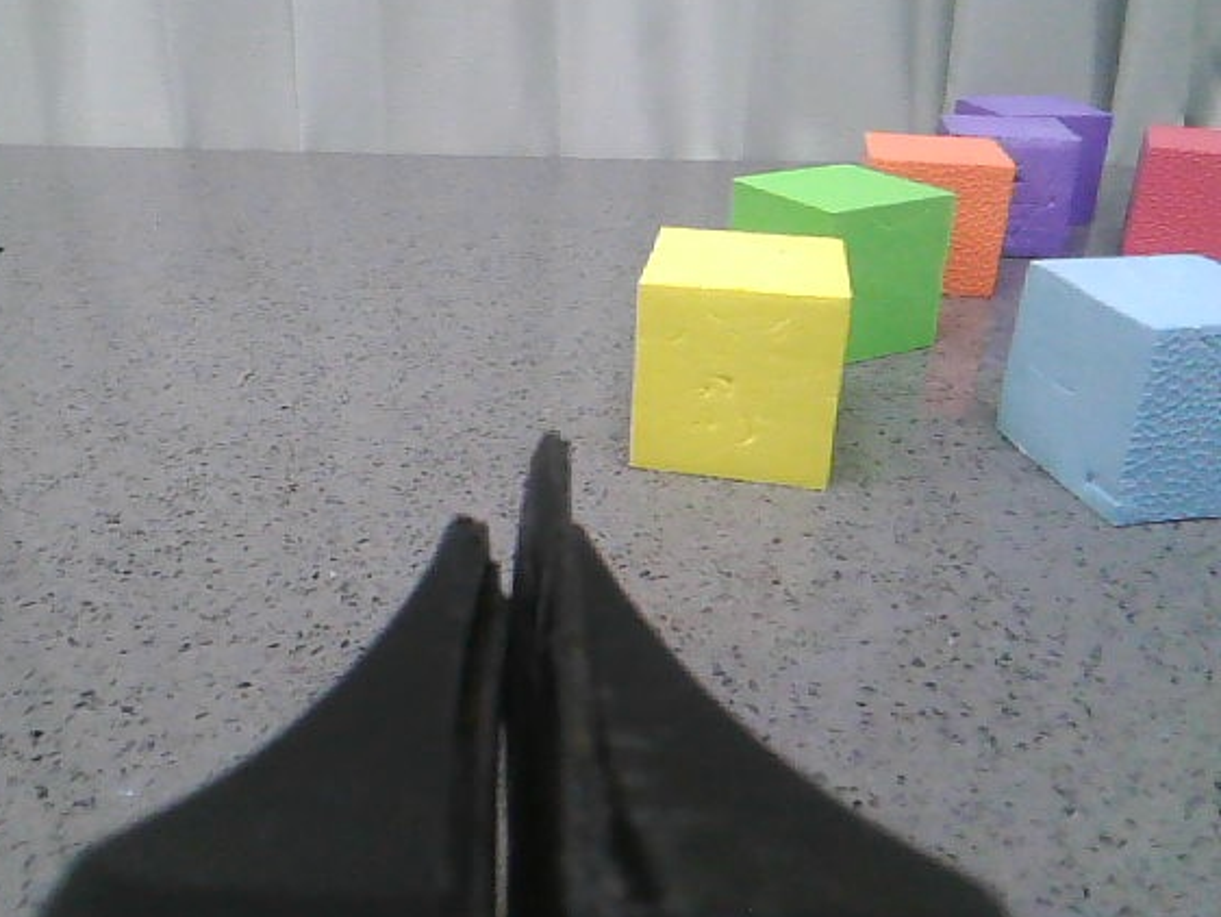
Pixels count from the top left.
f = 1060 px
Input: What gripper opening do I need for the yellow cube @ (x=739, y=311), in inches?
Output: 2.3 in
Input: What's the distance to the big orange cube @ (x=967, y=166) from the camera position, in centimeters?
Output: 45.8 cm
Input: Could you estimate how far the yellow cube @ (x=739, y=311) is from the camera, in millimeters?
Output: 304 mm
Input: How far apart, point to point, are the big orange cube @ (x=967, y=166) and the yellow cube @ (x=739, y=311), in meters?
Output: 0.211 m
